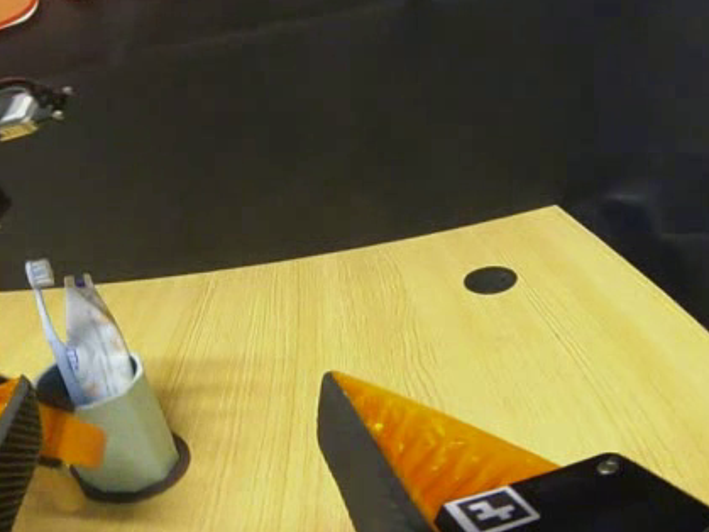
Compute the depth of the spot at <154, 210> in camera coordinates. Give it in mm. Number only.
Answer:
587
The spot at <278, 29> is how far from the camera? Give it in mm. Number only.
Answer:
474
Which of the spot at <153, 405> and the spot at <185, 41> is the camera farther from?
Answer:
spot at <185, 41>
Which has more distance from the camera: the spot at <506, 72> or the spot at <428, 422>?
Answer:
spot at <506, 72>
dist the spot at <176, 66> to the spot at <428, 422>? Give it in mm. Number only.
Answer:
486
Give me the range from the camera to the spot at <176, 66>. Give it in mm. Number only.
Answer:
487
